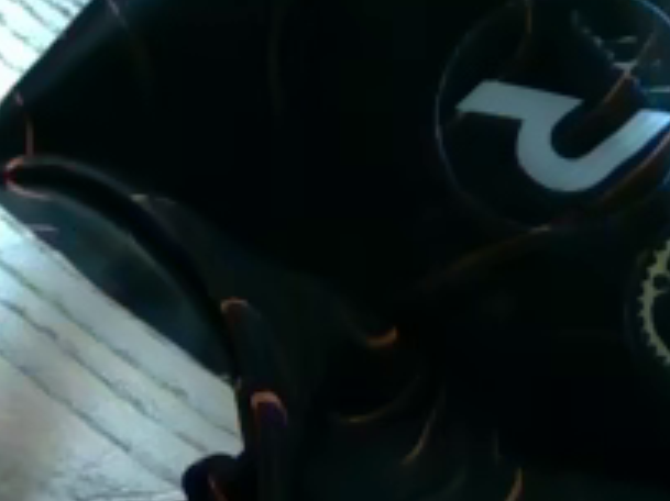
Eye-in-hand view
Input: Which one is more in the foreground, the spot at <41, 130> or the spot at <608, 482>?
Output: spot at <41, 130>
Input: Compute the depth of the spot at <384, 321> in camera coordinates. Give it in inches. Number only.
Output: 7.9
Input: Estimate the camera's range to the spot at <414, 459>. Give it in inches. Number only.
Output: 8.2
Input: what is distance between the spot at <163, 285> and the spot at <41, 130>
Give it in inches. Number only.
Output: 1.4
